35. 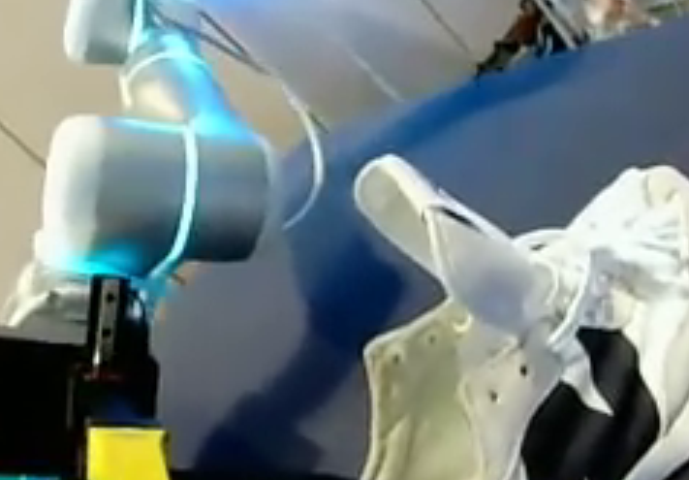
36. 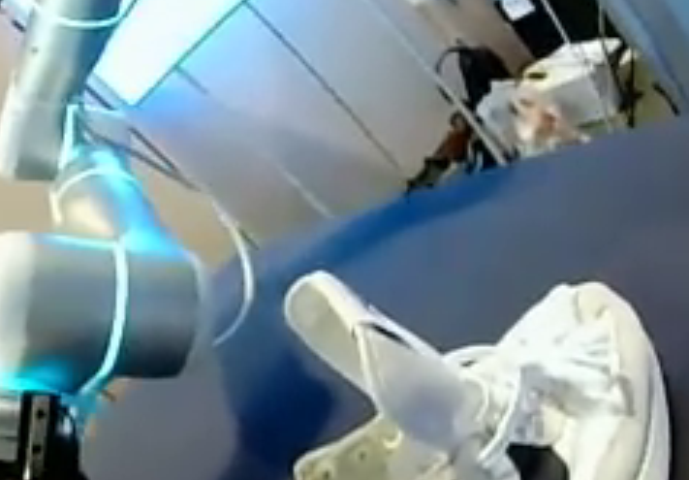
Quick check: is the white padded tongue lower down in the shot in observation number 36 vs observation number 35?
Yes
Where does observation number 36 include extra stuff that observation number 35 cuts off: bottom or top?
Top
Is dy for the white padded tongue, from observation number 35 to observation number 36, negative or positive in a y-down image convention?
Positive
